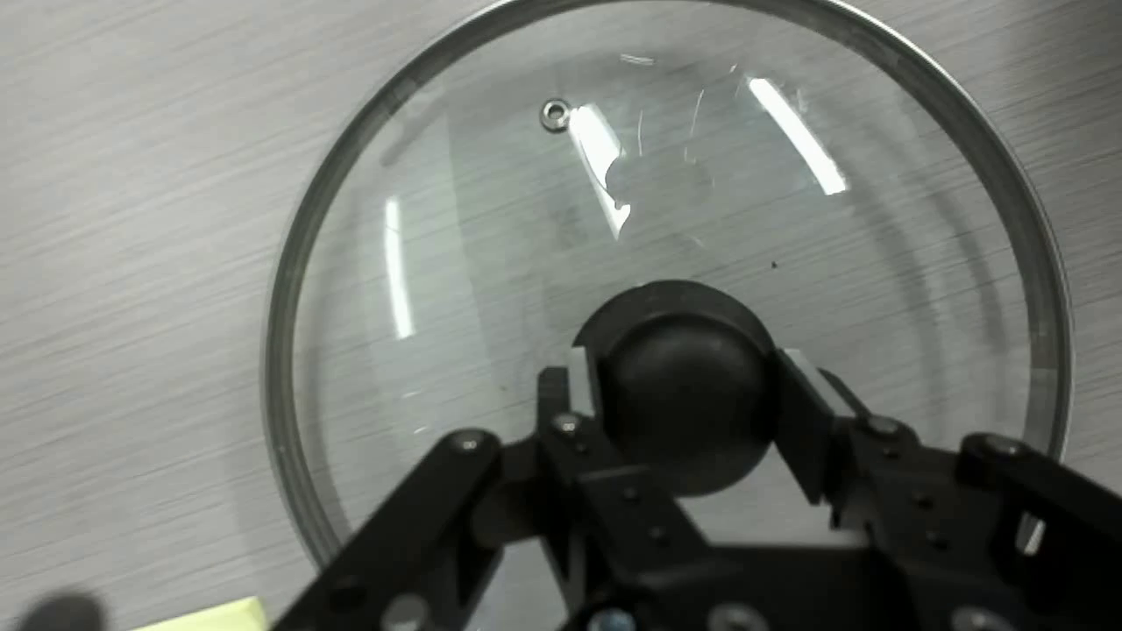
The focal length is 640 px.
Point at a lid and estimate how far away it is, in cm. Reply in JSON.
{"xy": [614, 145], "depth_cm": 23.1}
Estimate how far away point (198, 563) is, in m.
0.258
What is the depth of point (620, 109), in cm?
23.0
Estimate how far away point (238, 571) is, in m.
0.257
